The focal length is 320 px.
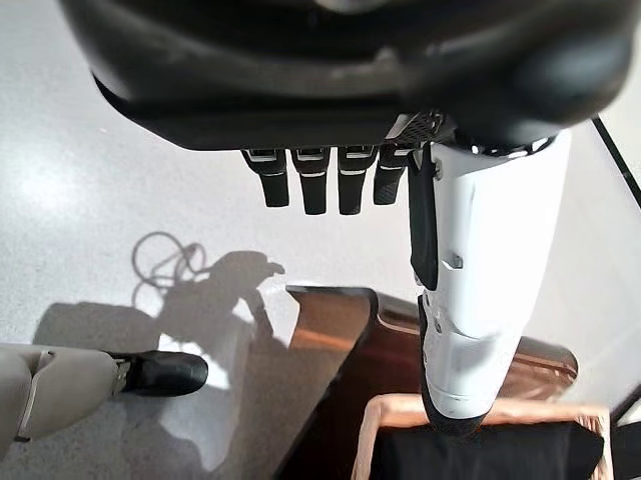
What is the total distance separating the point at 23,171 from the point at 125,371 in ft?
1.130

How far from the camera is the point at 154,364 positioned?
458 mm

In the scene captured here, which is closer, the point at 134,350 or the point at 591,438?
the point at 591,438

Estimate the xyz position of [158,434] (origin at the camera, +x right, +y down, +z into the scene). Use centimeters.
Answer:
(-25.4, 29.9, 47.6)

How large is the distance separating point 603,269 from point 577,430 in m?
1.012

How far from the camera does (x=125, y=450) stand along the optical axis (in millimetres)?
457

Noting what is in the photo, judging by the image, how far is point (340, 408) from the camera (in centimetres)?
31.2

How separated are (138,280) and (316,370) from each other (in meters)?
0.340

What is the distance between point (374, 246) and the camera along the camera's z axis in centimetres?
70.1

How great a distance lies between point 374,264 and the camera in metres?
0.690

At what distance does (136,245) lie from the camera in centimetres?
51.7

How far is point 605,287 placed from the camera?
99.9 cm

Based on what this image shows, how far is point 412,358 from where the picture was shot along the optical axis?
0.997 ft

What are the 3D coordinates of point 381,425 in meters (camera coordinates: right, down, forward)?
(0.036, 0.129, 0.215)

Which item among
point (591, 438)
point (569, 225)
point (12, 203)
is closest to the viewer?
point (591, 438)

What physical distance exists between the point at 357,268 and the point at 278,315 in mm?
192

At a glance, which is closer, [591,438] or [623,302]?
[591,438]

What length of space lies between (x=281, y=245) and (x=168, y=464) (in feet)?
1.257

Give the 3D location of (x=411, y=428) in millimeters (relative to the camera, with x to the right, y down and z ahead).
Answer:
(58, 136, 223)

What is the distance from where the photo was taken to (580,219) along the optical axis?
1028 millimetres

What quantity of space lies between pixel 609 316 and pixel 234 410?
1.128m

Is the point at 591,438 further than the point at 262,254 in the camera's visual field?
No

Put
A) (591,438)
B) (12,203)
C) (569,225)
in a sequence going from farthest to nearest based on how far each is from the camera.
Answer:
(569,225) > (12,203) > (591,438)
